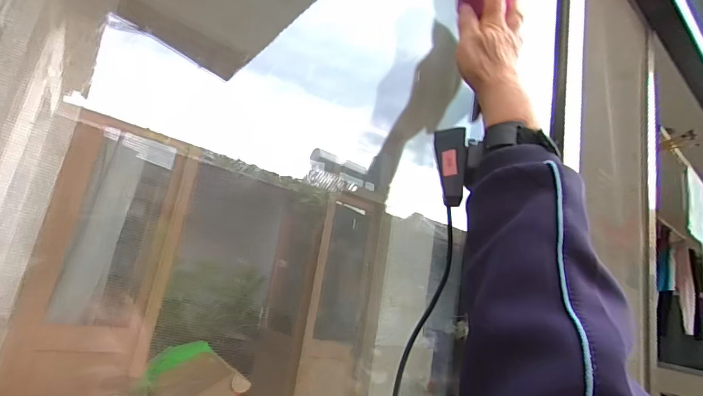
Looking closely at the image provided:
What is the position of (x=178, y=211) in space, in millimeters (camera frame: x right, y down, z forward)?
(-1215, 98, 2694)

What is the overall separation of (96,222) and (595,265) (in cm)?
275.9

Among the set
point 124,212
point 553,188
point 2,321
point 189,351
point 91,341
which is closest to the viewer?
point 553,188

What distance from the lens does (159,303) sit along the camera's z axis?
8.520 ft

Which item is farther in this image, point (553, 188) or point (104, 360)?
point (104, 360)

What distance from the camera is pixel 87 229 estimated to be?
2340mm

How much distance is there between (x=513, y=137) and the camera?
12.38 inches

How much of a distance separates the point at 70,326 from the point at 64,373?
0.26 metres

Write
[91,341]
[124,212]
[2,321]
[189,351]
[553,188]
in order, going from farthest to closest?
1. [124,212]
2. [91,341]
3. [2,321]
4. [189,351]
5. [553,188]

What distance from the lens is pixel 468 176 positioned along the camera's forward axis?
34.1 centimetres

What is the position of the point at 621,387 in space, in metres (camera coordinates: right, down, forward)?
(0.130, 0.091, 0.184)

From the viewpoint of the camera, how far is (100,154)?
2.47m

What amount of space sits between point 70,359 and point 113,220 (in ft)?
2.74

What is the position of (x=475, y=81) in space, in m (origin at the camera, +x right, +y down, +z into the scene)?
(0.122, -0.114, 0.375)

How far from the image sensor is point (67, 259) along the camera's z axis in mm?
2265

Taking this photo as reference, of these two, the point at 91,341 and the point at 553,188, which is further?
the point at 91,341

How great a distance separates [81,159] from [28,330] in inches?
39.43

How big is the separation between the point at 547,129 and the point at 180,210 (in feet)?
8.57

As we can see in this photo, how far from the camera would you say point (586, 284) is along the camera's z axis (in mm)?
225

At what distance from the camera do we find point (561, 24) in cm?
61.1

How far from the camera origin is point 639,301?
949mm

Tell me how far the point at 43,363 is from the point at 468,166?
8.963ft
